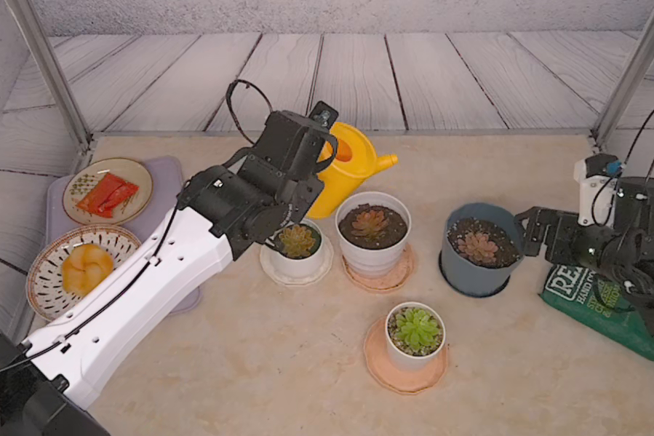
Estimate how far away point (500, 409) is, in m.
0.853
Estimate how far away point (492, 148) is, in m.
1.216
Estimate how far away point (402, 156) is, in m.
1.206
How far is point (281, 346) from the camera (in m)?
0.921
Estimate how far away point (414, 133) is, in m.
1.265
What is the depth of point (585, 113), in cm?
123.0
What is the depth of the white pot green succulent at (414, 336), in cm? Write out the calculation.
Edge pixels: (384, 336), (445, 336)
Physical size ≈ 9.3 cm
Size in the image = 445 - 384 = 61 px
Focal length ≈ 550 px
Depth = focal length × physical size / size in the image = 550 × 9.3 / 61 = 83.9 cm
